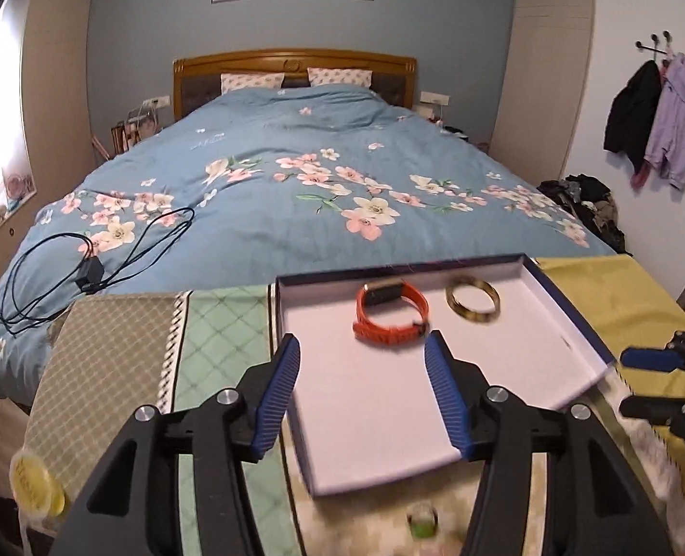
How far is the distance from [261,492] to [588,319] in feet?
1.276

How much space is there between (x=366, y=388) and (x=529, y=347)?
6.72 inches

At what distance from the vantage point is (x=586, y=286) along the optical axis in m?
0.323

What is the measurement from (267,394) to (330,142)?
0.982 metres

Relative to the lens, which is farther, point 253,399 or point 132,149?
point 132,149

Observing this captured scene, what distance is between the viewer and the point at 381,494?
15.3 centimetres

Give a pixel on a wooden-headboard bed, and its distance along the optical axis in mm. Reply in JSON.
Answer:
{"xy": [291, 155], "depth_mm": 733}

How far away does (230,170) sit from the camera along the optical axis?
66.8 cm

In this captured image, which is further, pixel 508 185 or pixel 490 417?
pixel 508 185

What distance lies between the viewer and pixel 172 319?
250 mm

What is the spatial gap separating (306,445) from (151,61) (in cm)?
259.0

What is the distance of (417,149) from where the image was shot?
3.485ft

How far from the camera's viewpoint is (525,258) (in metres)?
0.322

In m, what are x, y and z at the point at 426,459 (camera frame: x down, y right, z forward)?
(0.127, 0.055, 0.172)

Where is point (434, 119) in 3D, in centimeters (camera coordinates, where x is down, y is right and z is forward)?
(-129.5, 74.1, 209.0)

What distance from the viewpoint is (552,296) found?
280 mm

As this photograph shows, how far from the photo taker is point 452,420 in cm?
7.6

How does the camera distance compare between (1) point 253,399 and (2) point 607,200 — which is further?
(2) point 607,200
